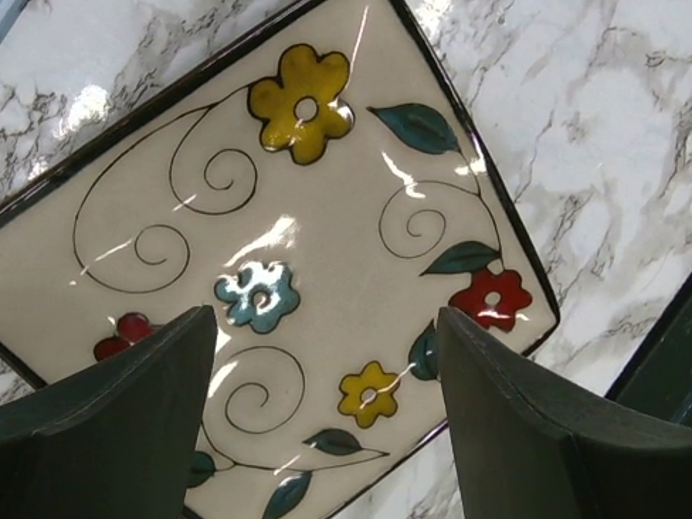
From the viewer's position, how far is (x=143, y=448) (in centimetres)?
10.0

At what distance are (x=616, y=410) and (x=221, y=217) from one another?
0.18m

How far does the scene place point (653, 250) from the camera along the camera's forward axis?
34.0 cm

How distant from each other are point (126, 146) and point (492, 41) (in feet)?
0.58

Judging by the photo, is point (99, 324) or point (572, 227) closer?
point (99, 324)

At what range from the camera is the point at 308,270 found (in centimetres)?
25.6

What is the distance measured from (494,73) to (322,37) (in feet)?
0.32

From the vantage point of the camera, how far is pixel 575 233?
0.32 m

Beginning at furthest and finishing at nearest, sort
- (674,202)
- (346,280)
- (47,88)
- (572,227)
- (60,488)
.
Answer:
(674,202) > (572,227) > (346,280) > (47,88) > (60,488)

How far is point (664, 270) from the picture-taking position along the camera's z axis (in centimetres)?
34.8

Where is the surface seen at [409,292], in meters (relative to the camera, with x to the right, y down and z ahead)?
(0.031, 0.016, 0.277)

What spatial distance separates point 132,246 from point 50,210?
0.03 m

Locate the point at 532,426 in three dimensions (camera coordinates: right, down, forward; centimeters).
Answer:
(2.5, 2.2, 7.5)

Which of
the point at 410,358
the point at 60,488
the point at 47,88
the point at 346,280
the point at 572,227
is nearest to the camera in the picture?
the point at 60,488

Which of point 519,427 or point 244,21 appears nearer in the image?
point 519,427

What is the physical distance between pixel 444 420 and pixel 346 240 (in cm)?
11.5

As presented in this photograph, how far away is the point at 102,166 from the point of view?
0.21m

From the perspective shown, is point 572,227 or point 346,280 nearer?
point 346,280

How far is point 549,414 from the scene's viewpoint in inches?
3.08

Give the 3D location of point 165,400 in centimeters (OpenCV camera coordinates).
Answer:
(-3.6, 2.8, 11.0)

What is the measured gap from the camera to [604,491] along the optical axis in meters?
0.05

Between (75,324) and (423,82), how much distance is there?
17.6 cm

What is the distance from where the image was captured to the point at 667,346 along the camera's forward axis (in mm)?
369
